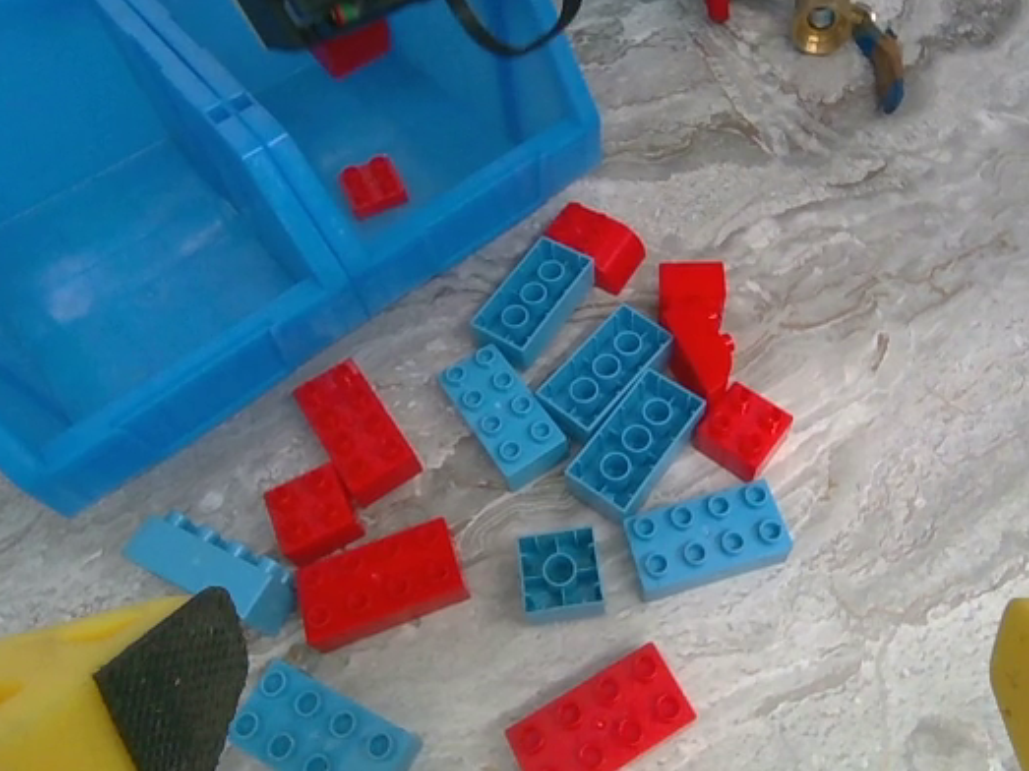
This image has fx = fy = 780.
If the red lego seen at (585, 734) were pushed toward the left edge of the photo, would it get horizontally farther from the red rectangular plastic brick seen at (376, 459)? no
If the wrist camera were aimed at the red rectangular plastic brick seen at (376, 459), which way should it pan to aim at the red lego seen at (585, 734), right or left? right
